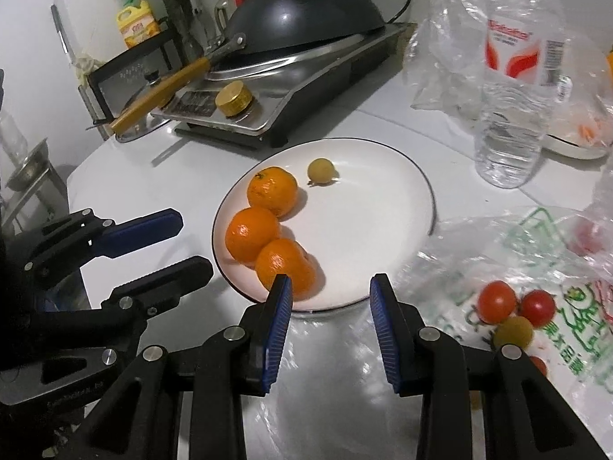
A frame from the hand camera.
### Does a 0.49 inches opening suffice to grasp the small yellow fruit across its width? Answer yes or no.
no

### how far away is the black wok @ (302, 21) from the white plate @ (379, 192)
about 11.3 inches

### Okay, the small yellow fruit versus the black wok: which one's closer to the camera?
the small yellow fruit

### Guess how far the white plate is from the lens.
about 9.4 inches

